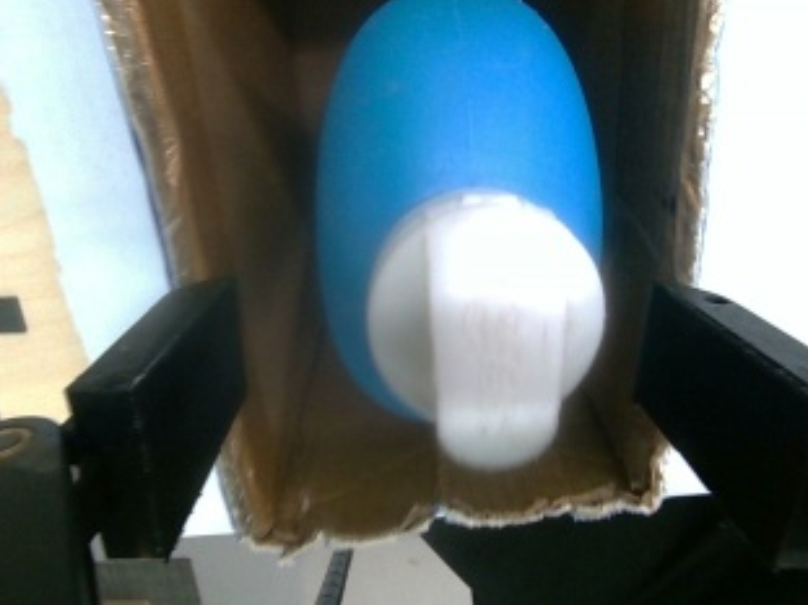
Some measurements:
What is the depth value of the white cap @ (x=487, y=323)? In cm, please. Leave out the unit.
6.1

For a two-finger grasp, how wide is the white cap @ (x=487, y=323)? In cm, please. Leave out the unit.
2.8

